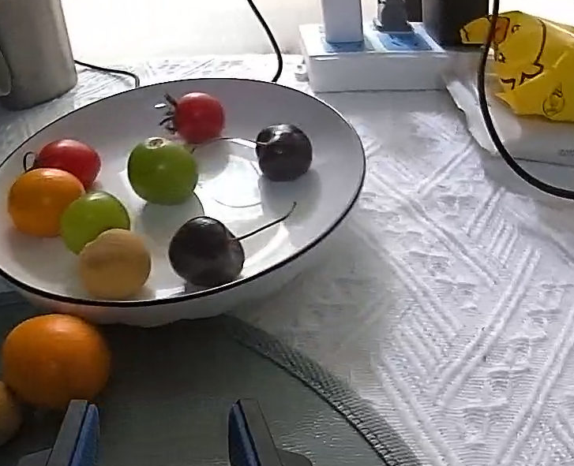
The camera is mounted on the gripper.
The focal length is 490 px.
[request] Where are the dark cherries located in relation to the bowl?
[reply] Inside the bowl
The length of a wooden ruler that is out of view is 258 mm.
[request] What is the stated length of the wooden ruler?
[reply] 258 mm
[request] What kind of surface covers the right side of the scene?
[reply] A white, textured tablecloth
[request] Tell me the distance from the camera to the steel tumbler located at 10,5. [cm] Answer in JSON.
[reply] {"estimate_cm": 27.9}
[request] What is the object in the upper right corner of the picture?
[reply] It is a yellow plastic package with dark printed markings.
[request] I need to know which is nearer the camera, point 9,410 or point 19,177. Answer in JSON.
[reply] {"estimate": "point 9,410"}
[request] What's the range from the camera to point 122,461 (cm)? Answer in JSON.
[reply] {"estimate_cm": 13.4}
